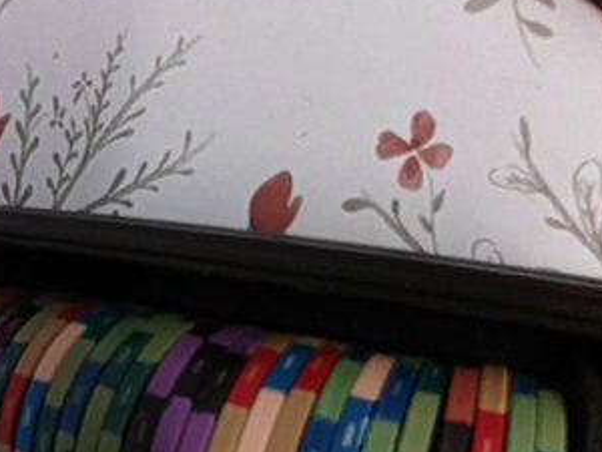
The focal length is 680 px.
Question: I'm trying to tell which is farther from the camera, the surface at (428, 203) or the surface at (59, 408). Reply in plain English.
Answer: For the surface at (428, 203) versus the surface at (59, 408), the deeper object is the surface at (428, 203).

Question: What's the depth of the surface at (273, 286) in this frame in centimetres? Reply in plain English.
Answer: The picture puts the surface at (273, 286) at a depth of 8.9 cm.

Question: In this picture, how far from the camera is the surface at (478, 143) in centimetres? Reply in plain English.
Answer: The camera's distance to the surface at (478, 143) comes out to 10.8 cm.

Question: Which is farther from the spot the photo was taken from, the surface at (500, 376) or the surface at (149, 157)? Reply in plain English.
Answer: Measured from the camera, the farther of the surface at (500, 376) and the surface at (149, 157) is the surface at (149, 157).

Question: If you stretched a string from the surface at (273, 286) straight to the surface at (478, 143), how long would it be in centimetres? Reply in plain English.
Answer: The distance from the surface at (273, 286) to the surface at (478, 143) is 4.3 cm.

